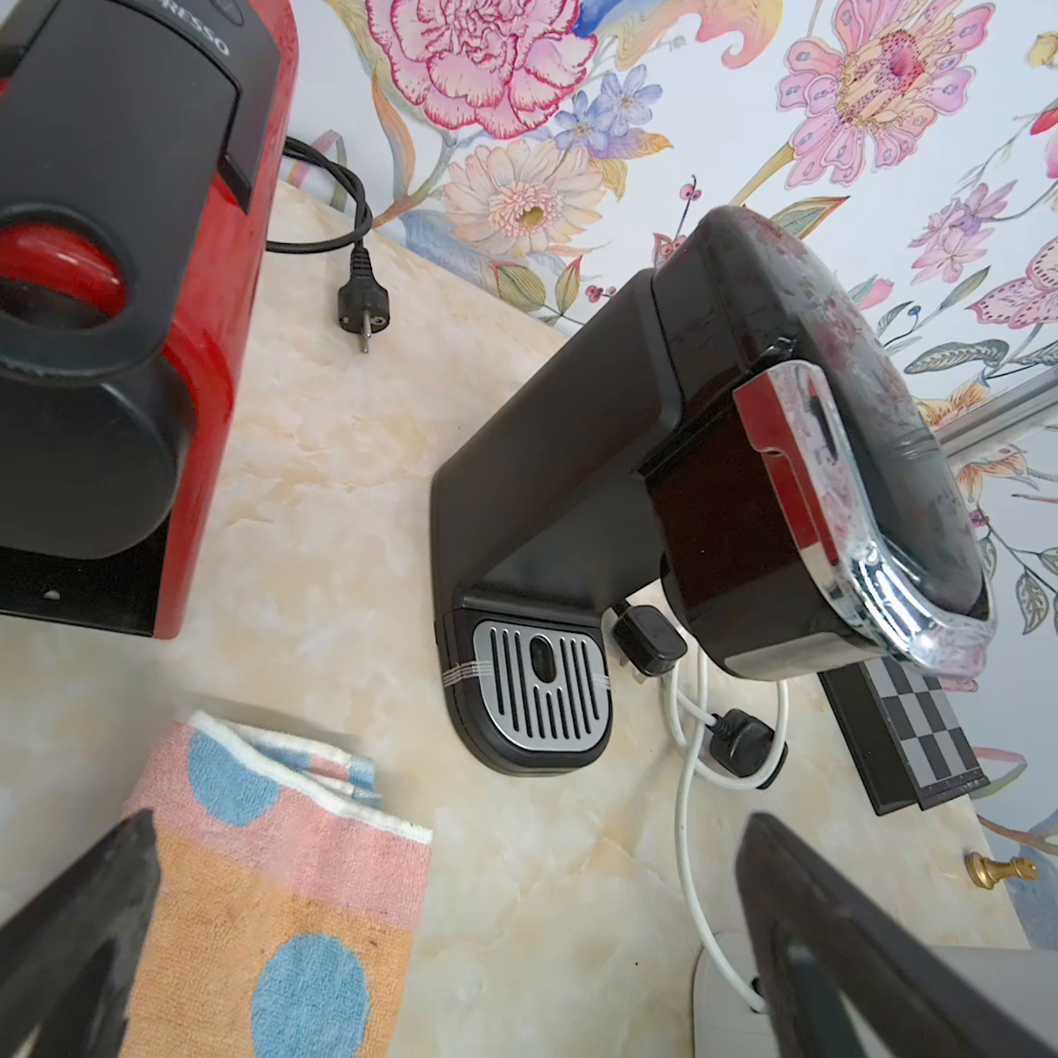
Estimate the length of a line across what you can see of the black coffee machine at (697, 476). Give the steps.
Physical size: about 25.0 cm
Endpoints: (431, 539), (923, 423)
Apparent size = sqrt((923 - 431)^2 + (539 - 423)^2) = 505 px
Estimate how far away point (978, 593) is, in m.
0.205
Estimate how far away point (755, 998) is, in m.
0.312
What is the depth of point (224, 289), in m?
0.148
